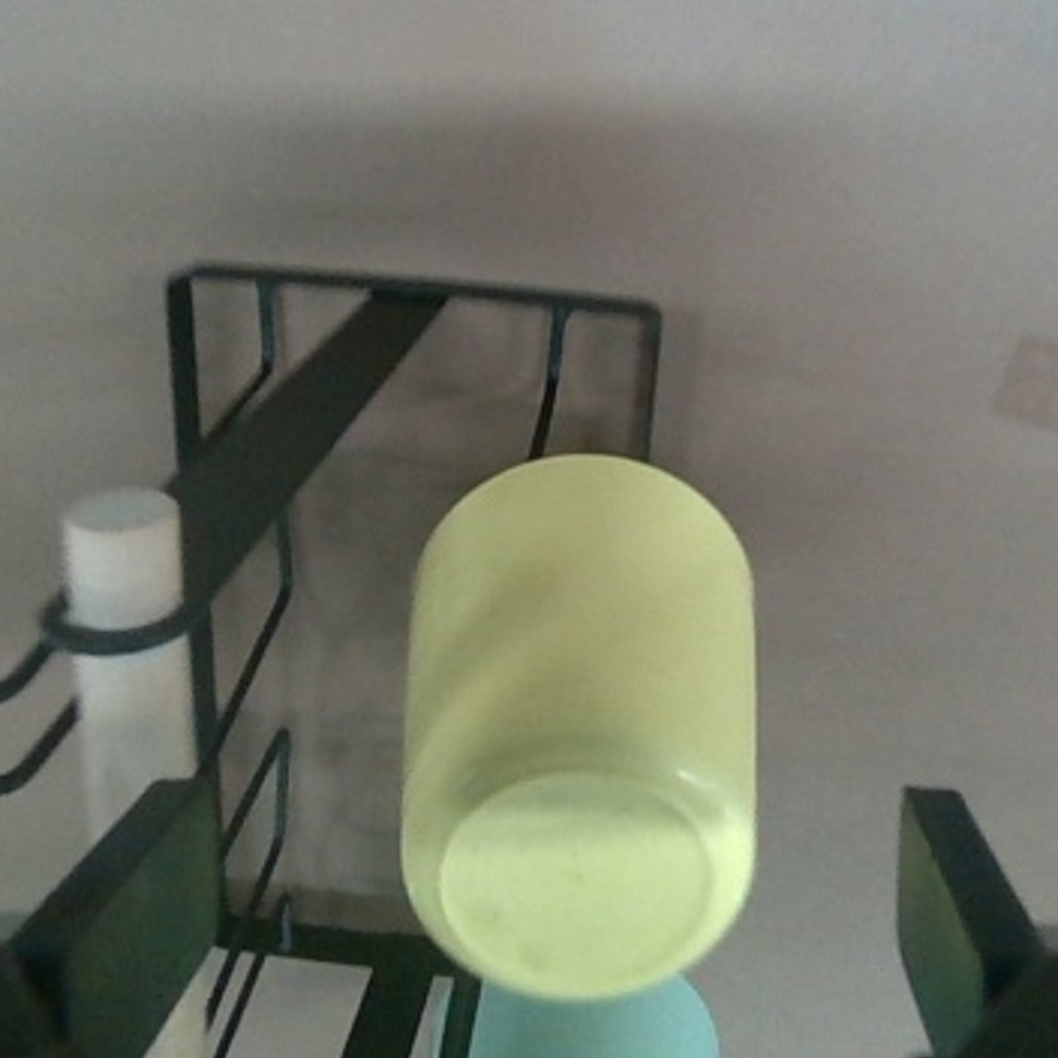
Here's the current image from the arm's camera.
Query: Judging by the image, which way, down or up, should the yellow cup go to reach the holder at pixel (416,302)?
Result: up
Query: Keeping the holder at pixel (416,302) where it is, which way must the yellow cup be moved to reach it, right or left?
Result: left
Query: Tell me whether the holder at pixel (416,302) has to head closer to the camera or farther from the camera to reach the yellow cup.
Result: closer
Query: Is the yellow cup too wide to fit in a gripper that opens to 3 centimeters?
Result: yep
